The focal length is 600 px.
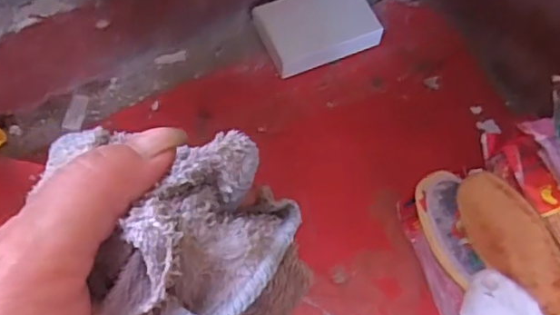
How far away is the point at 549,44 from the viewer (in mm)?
742

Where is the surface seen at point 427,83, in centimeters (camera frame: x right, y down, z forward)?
(20.8, -10.4, 84.0)

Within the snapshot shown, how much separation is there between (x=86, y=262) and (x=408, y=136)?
2.256ft

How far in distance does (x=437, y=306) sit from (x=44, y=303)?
0.59 m

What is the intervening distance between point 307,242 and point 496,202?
0.751 ft

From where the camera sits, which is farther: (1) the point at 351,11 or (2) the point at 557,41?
(1) the point at 351,11

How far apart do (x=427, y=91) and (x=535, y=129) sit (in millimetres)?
212

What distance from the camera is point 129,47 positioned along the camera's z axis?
0.79m

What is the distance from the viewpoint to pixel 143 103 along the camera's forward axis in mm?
801

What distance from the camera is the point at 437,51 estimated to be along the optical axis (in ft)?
2.82

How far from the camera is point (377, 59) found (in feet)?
2.78

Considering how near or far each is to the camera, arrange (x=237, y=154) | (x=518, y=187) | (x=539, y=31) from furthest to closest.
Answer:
(x=539, y=31) → (x=518, y=187) → (x=237, y=154)

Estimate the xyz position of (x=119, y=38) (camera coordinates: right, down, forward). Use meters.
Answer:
(-0.205, -0.151, 0.769)

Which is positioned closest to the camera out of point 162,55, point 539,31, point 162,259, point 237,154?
point 162,259

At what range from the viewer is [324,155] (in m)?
0.79

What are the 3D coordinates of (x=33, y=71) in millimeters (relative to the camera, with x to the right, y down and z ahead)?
(-301, -105, 734)

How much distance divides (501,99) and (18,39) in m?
0.63

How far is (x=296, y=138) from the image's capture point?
79.8 cm

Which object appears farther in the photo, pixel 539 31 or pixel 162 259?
pixel 539 31

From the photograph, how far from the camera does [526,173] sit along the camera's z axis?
675 millimetres

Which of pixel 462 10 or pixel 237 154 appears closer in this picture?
pixel 237 154

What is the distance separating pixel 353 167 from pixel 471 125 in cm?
17.6

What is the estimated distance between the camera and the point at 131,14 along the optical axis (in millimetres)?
745
